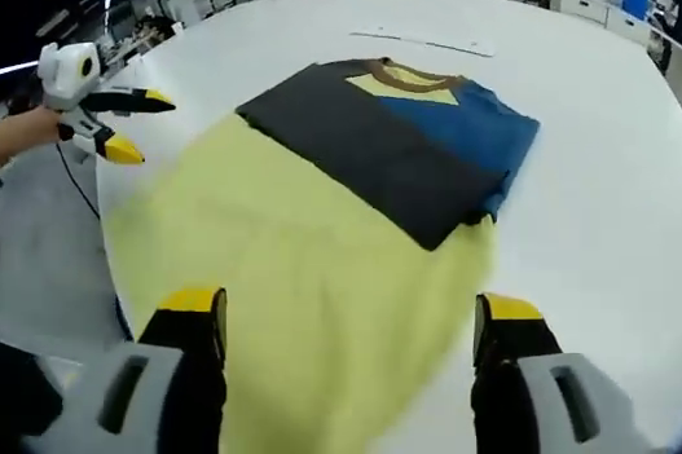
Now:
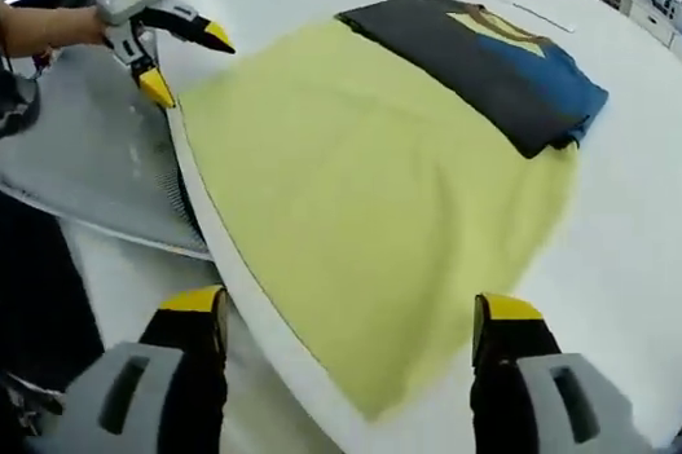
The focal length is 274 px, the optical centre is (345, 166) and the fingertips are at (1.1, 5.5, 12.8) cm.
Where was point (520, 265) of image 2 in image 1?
[419, 381]
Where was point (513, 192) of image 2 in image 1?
[411, 298]
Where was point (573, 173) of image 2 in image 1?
[488, 256]
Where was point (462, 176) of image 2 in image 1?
[350, 292]
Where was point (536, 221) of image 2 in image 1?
[439, 328]
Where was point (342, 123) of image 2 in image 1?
[233, 246]
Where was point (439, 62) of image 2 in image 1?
[331, 150]
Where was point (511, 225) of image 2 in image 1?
[407, 338]
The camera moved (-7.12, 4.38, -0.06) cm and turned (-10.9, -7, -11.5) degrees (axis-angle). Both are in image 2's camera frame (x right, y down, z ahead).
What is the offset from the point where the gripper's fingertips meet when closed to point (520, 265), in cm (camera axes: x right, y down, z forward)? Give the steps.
Match in image 1: (419, 381)
Lens distortion: too large to triangulate
Depth by eye ≈ 13.4 cm
Right of the camera ≈ 10.7 cm
Down from the camera ≈ 6.0 cm
From the fingertips = (right, down, depth) - fingertips = (10.7, 6.0, 13.4) - (1.1, 5.5, 12.8) = (9.6, 0.5, 0.6) cm
Between the fingers? no
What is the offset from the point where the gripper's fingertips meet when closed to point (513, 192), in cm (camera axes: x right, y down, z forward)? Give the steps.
Match in image 1: (411, 298)
Lens distortion: too large to triangulate
Depth by eye ≈ 16.3 cm
Right of the camera ≈ 11.5 cm
Down from the camera ≈ 1.7 cm
From the fingertips = (right, down, depth) - fingertips = (11.5, 1.7, 16.3) - (1.1, 5.5, 12.8) = (10.4, -3.8, 3.5) cm
Between the fingers? no
